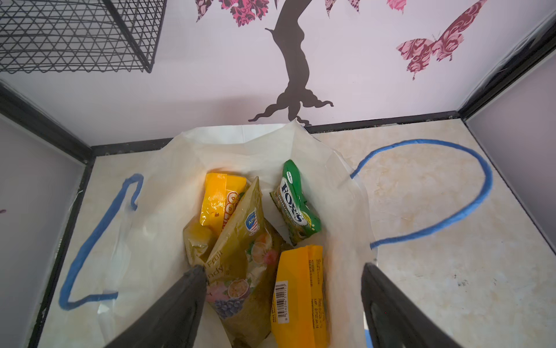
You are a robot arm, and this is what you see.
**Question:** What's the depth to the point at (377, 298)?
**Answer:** About 0.079 metres from the camera.

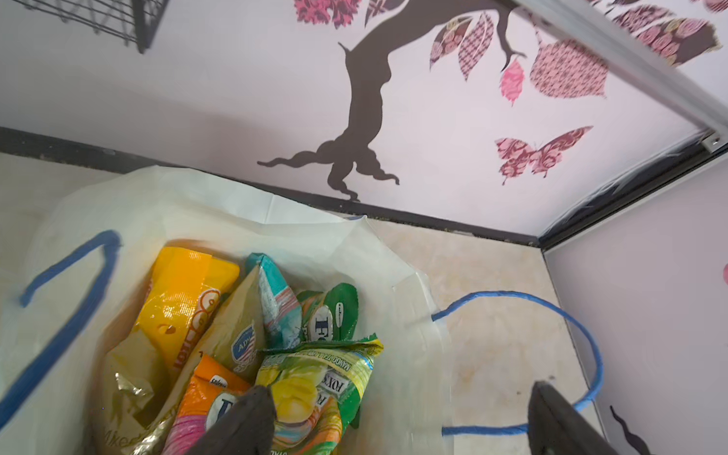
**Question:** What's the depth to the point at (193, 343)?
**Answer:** About 0.311 metres from the camera.

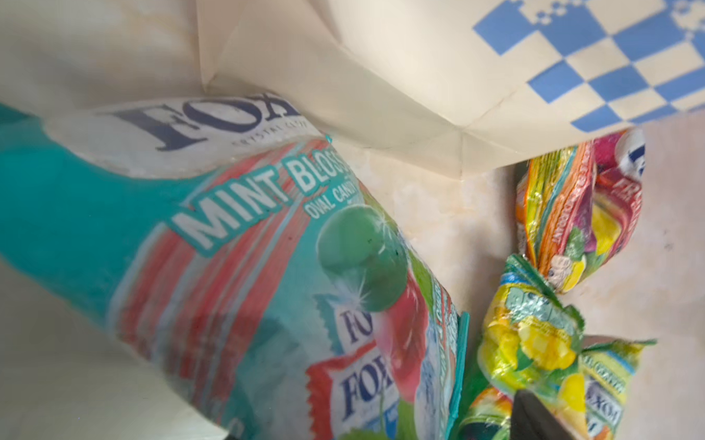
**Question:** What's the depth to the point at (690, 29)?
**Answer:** About 0.073 metres from the camera.

